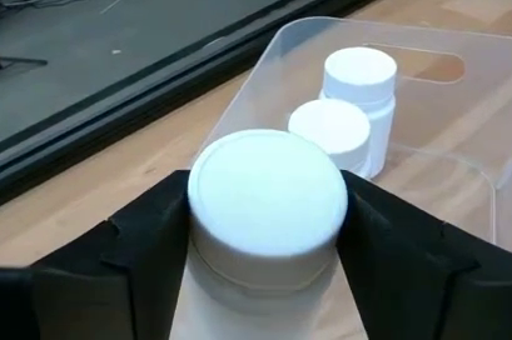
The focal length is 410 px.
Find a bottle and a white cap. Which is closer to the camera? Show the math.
Bottle: pixel (358, 84), depth ≈ 20.8 cm
White cap: pixel (267, 188), depth ≈ 9.5 cm
Compare the depths: 9.5 < 20.8
Answer: white cap
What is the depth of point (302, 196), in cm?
9.3
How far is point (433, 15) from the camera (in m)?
0.375
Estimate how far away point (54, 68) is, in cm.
203.0
